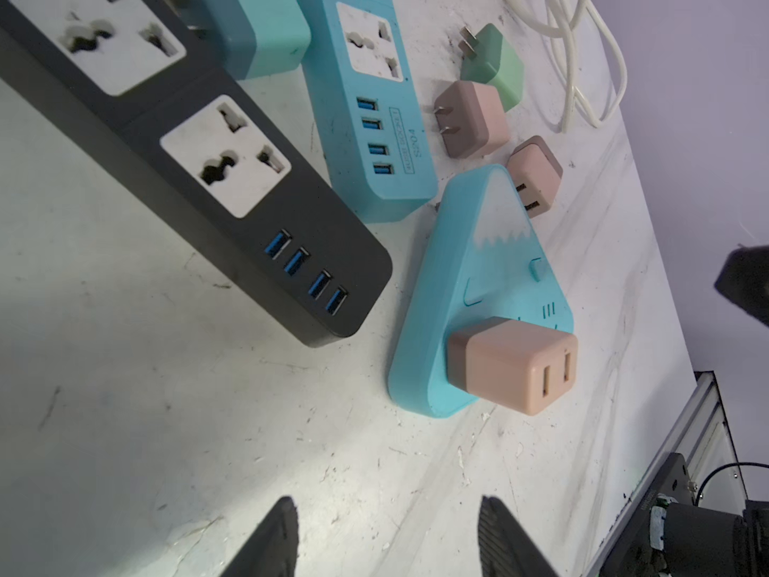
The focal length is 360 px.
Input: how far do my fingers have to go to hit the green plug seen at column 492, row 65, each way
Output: Move 76mm right, 122mm up and 250mm forward.
